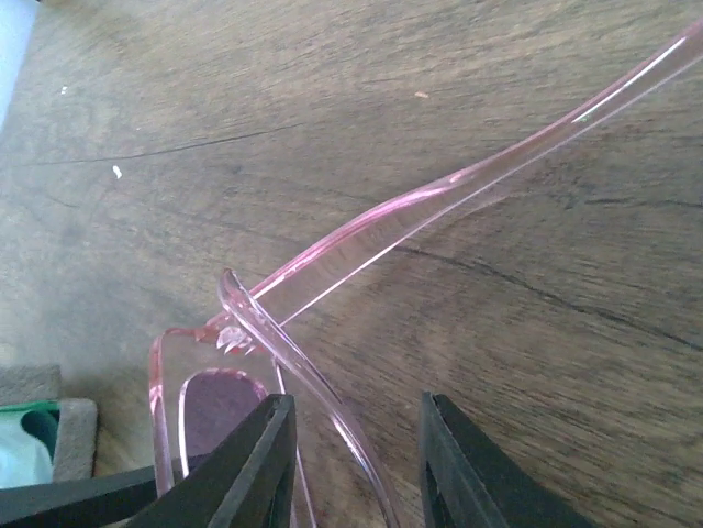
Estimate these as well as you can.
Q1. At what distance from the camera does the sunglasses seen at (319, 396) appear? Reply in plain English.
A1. The depth of the sunglasses seen at (319, 396) is 4.8 inches.

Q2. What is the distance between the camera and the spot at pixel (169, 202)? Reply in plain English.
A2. The z-distance from the camera to the spot at pixel (169, 202) is 8.0 inches.

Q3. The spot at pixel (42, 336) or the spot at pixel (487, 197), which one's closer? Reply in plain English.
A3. Measured from the camera, the closer of the spot at pixel (487, 197) and the spot at pixel (42, 336) is the spot at pixel (487, 197).

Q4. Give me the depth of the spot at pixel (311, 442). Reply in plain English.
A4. Along the camera's viewing axis, the spot at pixel (311, 442) is 4.7 inches out.

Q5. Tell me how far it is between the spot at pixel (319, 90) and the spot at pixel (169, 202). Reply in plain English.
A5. In the real scene, the spot at pixel (319, 90) and the spot at pixel (169, 202) are separated by 3.8 inches, point to point.

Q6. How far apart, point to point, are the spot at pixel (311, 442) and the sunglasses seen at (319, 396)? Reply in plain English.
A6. Between the spot at pixel (311, 442) and the sunglasses seen at (319, 396), the distance is 0.5 inches.

